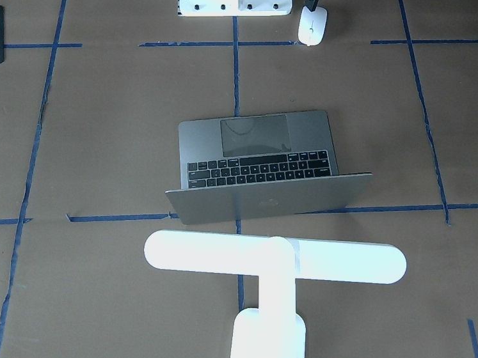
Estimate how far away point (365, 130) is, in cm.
92.2
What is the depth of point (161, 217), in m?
0.825
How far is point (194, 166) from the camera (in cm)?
85.8
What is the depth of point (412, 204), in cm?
85.5
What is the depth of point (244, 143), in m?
0.884
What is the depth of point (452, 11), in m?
1.066
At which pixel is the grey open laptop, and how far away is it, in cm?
(215, 176), 85.2 cm
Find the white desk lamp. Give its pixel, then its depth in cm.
(267, 347), 42.3 cm
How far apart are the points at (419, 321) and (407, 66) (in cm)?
54.5
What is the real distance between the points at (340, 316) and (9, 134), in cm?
72.8
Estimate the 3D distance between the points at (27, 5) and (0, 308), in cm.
67.2
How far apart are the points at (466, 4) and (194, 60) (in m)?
0.672
